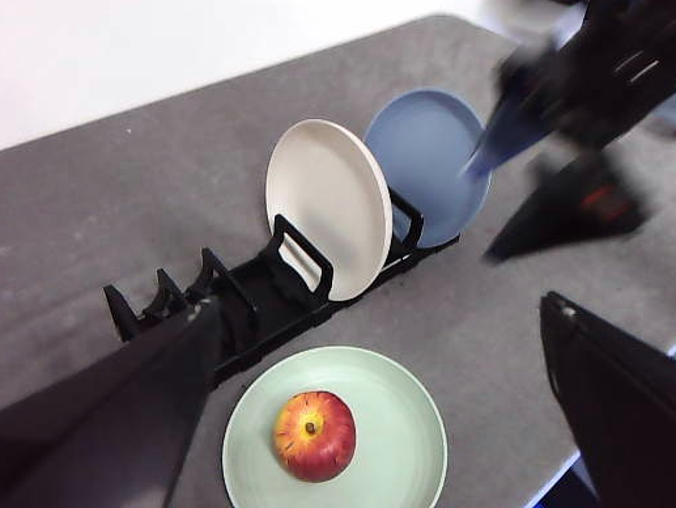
what move, relative to the hand itself, reaches the apple
Report lengths in centimetres. Format: JSON Count right and up and forward as positive. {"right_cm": -5.6, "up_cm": -29.1, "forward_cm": 28.4}
